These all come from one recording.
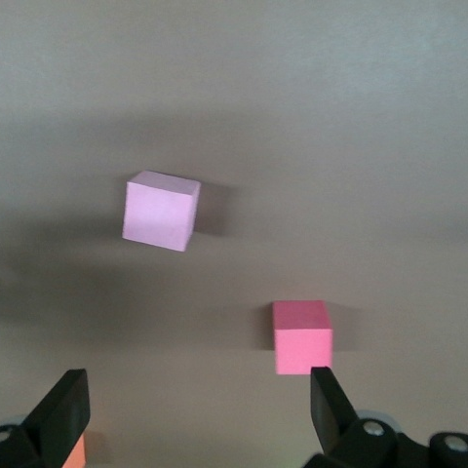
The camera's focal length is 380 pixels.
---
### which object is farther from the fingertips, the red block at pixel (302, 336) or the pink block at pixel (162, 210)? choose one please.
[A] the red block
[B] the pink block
A

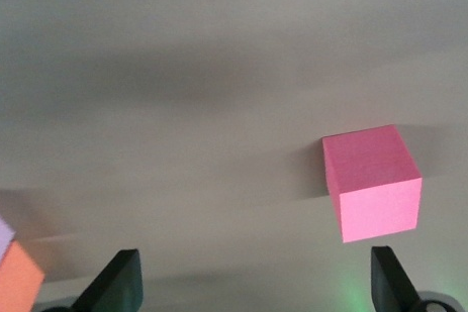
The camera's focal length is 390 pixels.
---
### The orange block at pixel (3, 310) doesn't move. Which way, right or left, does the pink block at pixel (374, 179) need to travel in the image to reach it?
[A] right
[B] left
B

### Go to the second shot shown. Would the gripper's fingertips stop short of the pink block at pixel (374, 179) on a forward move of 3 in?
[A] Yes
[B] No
A

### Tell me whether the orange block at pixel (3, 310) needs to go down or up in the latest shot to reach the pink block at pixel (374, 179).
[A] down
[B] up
B

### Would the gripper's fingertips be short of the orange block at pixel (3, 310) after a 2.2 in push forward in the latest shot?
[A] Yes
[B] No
A

